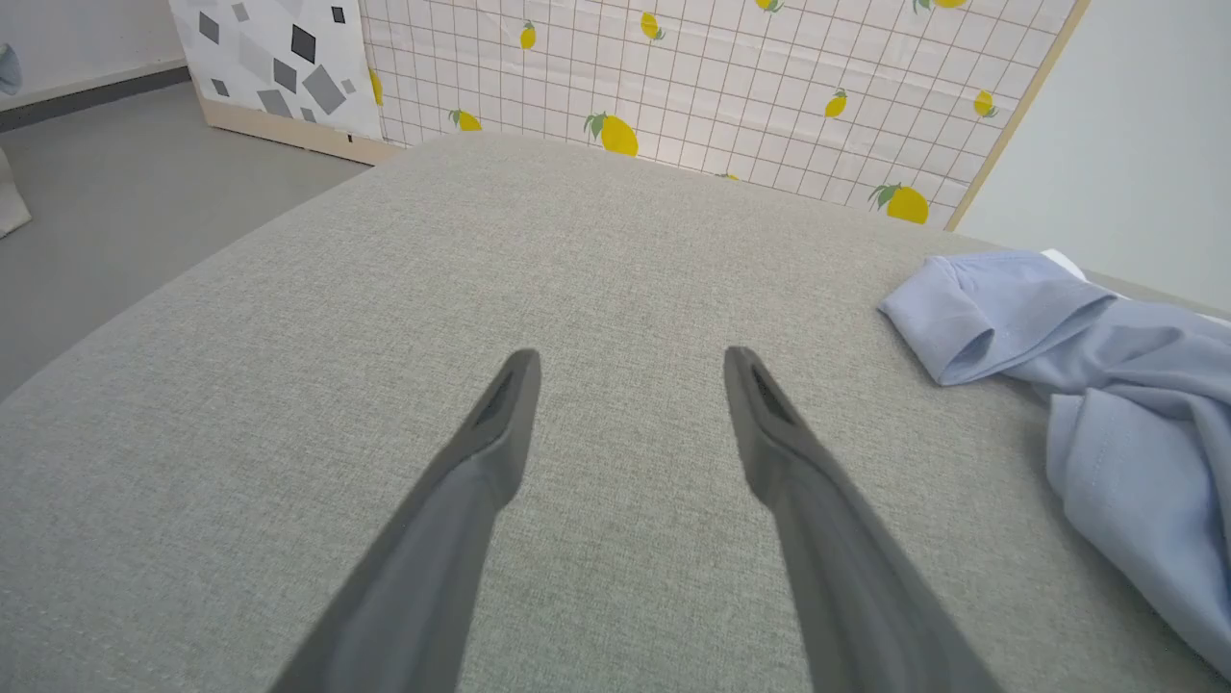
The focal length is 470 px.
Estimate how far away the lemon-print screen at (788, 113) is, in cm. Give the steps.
Real size ≈ 125.4 cm
Endpoints: (380, 113), (1013, 113)
Size in pixels = 1013 - 380 = 633 px
Distance from the camera = focal length * real size / size in pixels = 470 * 125.4 / 633 = 93.1 cm
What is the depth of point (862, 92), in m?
0.805
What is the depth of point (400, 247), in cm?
29.4
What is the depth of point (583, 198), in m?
0.367
